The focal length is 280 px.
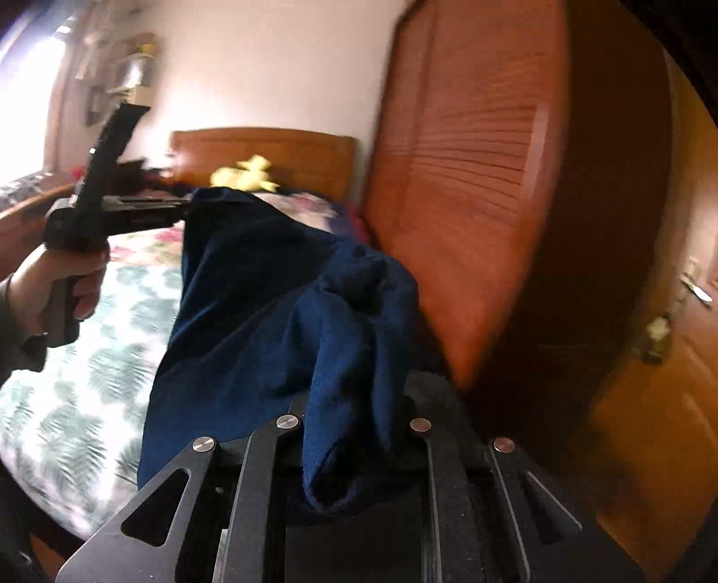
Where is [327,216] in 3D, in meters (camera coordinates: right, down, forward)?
(-0.133, -0.436, 1.447)

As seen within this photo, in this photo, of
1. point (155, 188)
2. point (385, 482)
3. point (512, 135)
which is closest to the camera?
point (385, 482)

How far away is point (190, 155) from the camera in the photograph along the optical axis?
5.288 feet

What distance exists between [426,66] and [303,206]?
42.12 inches

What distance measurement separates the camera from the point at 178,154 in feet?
5.215

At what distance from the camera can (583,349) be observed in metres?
0.506

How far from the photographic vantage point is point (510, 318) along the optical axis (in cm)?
41.3

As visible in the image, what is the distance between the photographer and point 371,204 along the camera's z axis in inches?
58.63

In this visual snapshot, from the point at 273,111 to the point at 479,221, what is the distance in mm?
1870

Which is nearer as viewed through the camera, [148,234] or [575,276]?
[575,276]

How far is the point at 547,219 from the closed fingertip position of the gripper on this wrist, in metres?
0.392

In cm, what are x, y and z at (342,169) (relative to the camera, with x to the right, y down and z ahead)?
(-7.5, -93.2, 185.5)

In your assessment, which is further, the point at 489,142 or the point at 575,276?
the point at 489,142

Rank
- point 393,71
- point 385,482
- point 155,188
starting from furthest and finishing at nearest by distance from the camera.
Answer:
point 155,188, point 393,71, point 385,482

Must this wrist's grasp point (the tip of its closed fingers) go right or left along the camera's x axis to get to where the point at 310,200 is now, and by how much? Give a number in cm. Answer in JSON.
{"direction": "left", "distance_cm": 26.5}

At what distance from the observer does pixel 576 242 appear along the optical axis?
0.359 meters

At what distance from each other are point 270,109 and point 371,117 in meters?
0.761

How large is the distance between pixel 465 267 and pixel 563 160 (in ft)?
1.005

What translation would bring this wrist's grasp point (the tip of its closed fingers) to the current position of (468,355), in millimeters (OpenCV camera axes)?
(225, 77, 366)

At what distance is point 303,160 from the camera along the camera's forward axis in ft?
5.838

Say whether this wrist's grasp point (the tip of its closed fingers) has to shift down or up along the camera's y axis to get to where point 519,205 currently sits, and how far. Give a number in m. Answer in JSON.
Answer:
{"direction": "up", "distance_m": 0.189}

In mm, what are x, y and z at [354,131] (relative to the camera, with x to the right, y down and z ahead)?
(17, -1243, 1802)

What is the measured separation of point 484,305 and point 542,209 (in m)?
0.208

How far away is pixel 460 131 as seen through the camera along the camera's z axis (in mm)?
559

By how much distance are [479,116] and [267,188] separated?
4.710 ft

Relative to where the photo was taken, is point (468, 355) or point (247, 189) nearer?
point (468, 355)

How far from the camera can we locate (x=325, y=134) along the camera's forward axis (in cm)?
175.1
